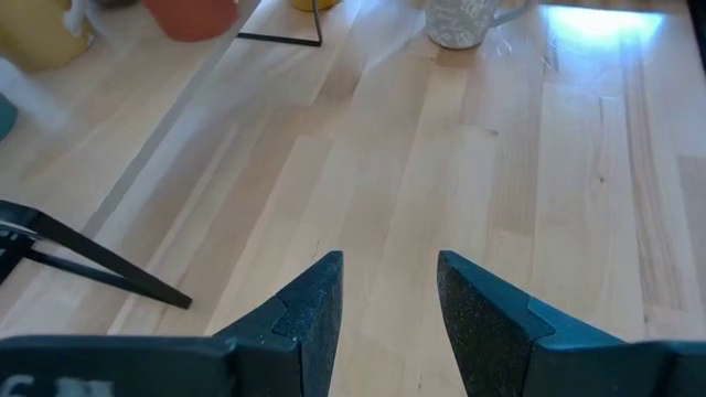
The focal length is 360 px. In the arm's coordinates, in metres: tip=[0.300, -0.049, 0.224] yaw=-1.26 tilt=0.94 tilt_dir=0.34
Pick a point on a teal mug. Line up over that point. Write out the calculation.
Teal mug: pixel (6, 125)
Where the gripper would land: (380, 378)
Offset right in the image ≈ -0.292 m
Offset up in the image ≈ 0.161 m
Image right, in the arm's axes = (cos(yaw), sin(yaw)) = (cos(-1.26), sin(-1.26)) = (0.306, -0.952)
Image up, in the arm's axes = (-sin(yaw), cos(yaw)) = (0.952, 0.306)
Move = offset right · image right + offset up · image up = -0.292 · (0.306, -0.952) + 0.161 · (0.952, 0.306) = (0.064, 0.327) m
New position = tip + move = (0.300, -0.049) + (0.064, 0.327) = (0.364, 0.278) m
Length of the move = √(0.064² + 0.327²) = 0.333 m
Lined up before moving (within 0.02 m)? 0.333 ≥ 0.02, so no
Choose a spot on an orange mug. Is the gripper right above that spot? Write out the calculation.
Orange mug: pixel (192, 20)
Where the gripper would land: (380, 378)
Offset right in the image ≈ -0.157 m
Offset up in the image ≈ 0.259 m
Image right, in the arm's axes = (cos(yaw), sin(yaw)) = (cos(-1.26), sin(-1.26)) = (0.306, -0.952)
Image up, in the arm's axes = (-sin(yaw), cos(yaw)) = (0.952, 0.306)
Move = offset right · image right + offset up · image up = -0.157 · (0.306, -0.952) + 0.259 · (0.952, 0.306) = (0.199, 0.229) m
New position = tip + move = (0.300, -0.049) + (0.199, 0.229) = (0.499, 0.180) m
Length of the move = √(0.199² + 0.229²) = 0.303 m
Lined up (within 0.02 m)? 0.303 ≥ 0.02, so no
